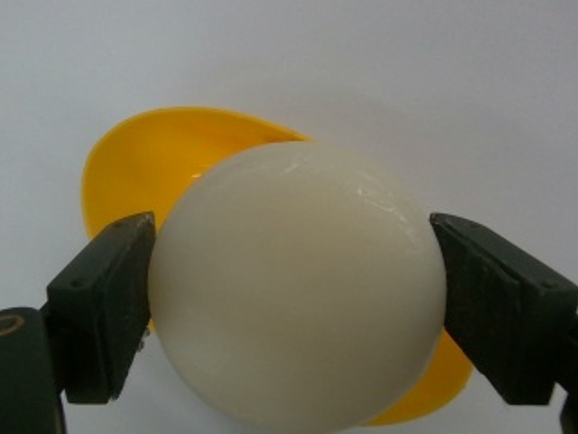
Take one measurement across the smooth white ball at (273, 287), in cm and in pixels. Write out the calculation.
Real size: about 6.5 cm
Opposite edges: (150, 287), (443, 287)
Apparent size = 443 - 150 = 293 px
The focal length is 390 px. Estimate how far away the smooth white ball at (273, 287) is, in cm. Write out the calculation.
Depth = focal length * real size / apparent size = 390 * 6.5 / 293 = 8.7 cm
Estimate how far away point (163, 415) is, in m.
0.18
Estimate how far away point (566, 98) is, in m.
0.15
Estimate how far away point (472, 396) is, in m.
0.16
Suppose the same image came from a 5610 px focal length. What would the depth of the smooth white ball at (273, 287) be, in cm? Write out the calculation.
Depth = focal length * real size / apparent size = 5610 * 6.5 / 293 = 124.5 cm
